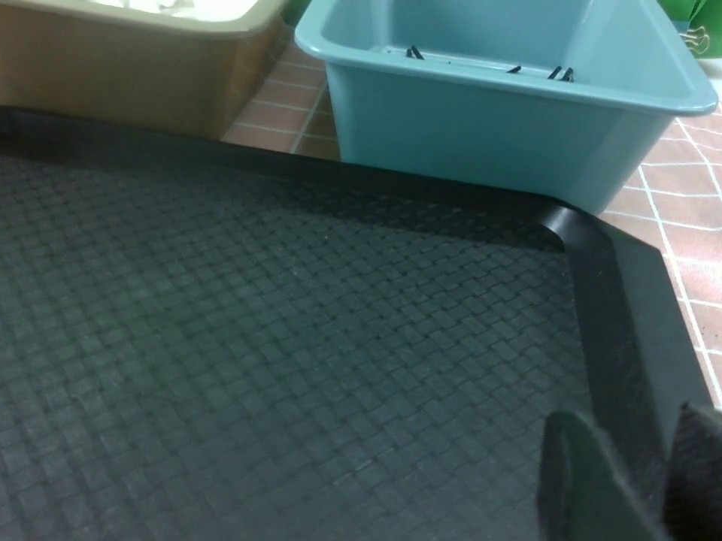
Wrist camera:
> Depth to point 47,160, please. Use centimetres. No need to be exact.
That's 41 centimetres.
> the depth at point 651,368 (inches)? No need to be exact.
I'd say 11 inches.
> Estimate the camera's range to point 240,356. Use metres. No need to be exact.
It's about 0.30 metres away.
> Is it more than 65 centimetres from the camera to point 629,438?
nope
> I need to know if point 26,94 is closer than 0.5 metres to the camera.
yep
